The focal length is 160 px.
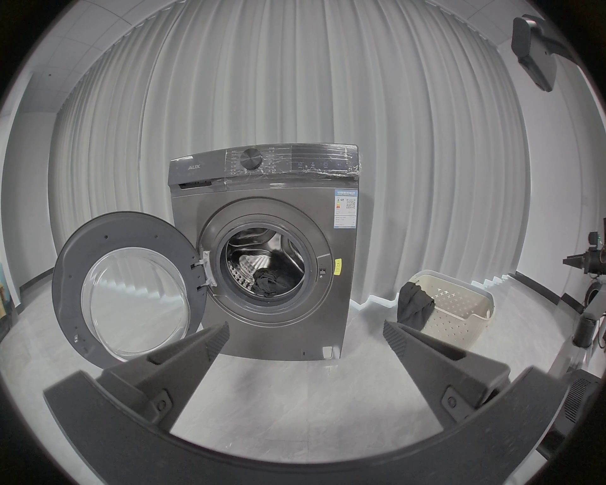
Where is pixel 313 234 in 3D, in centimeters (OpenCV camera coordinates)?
(3.0, -2.1, 48.0)

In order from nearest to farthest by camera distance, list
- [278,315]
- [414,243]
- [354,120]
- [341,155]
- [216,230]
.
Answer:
[341,155] → [216,230] → [278,315] → [354,120] → [414,243]

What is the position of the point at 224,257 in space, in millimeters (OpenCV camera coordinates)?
(-277, 54, 543)

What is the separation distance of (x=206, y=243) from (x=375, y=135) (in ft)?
3.039

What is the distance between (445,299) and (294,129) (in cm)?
119.2

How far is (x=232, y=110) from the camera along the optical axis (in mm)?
727

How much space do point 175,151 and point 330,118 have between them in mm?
902

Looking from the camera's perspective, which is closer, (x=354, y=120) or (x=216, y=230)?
(x=216, y=230)

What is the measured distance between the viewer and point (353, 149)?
1.332ft

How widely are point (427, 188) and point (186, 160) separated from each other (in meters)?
1.197

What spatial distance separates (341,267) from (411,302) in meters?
0.344

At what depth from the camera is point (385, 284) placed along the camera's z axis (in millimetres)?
1013

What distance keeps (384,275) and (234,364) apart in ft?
3.278

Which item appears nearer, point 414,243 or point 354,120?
point 354,120

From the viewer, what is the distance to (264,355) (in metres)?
0.619

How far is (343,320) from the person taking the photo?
0.563 m

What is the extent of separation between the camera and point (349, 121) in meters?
0.746

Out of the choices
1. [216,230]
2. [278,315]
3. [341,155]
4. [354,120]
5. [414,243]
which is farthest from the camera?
[414,243]

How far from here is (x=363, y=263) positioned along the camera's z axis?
3.120ft

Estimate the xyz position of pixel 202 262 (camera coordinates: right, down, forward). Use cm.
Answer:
(-32.8, 6.9, 47.9)

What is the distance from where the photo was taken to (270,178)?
16.61 inches

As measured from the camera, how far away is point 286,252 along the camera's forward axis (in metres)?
0.786
